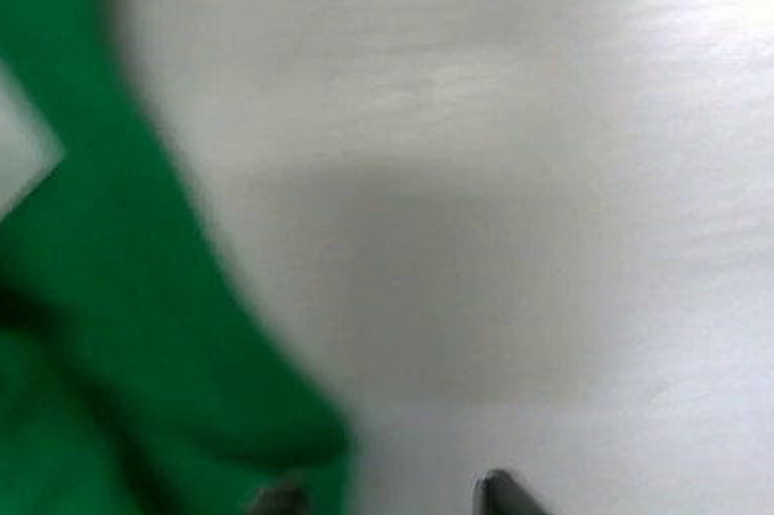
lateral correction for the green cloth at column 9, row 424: Left.
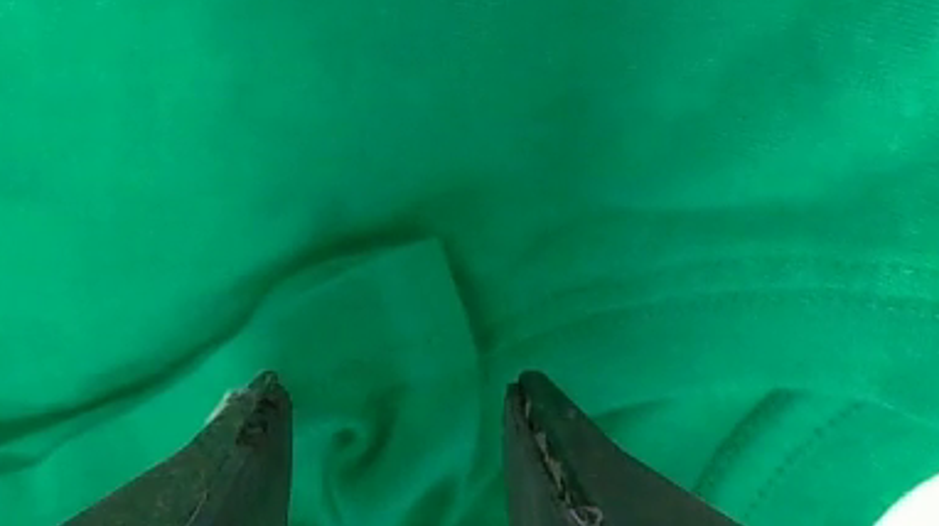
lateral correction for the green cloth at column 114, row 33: Left.
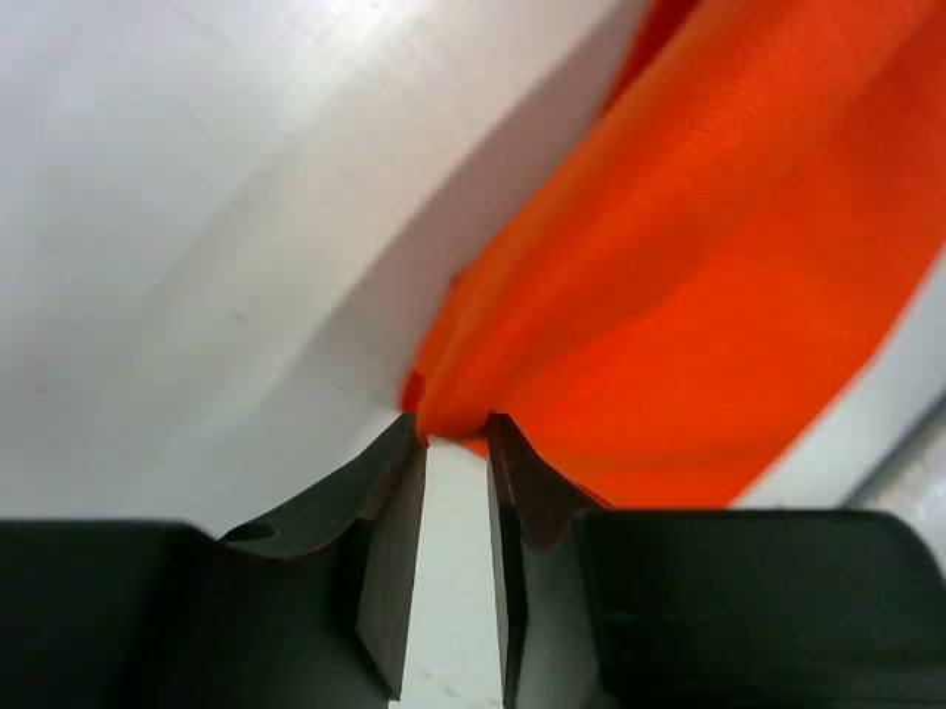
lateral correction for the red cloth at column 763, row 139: Right.
